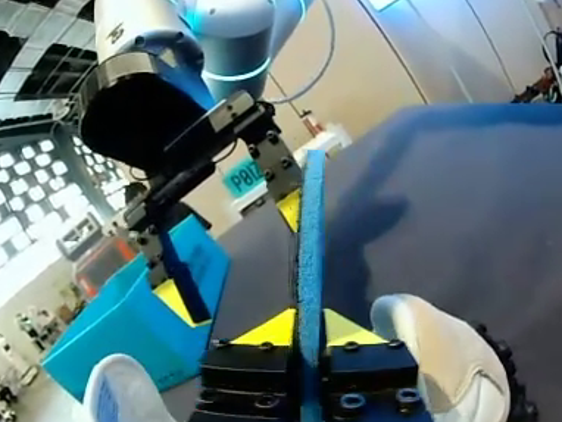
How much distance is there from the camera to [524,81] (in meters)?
1.801

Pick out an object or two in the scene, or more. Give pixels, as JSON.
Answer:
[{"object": "insole", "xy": [311, 221]}]

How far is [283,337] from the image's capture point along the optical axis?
0.091m

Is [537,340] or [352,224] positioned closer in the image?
[537,340]

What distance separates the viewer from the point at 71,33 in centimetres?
352.1

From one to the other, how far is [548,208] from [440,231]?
12.4cm

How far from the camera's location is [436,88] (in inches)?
75.16

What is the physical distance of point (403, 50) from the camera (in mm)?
1827

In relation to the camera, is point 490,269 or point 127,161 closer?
point 127,161

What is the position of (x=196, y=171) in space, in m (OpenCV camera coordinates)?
(-0.059, -0.027, 0.210)

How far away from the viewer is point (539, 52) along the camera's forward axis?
1.669 m

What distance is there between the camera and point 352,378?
71 millimetres

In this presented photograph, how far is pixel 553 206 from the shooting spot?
0.204 meters

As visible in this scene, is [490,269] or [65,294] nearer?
[490,269]

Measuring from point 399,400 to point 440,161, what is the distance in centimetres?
45.9

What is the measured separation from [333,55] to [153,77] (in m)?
2.041

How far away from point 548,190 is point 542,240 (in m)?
0.072

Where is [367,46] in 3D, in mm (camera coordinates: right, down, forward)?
(564, -1110, 1829)
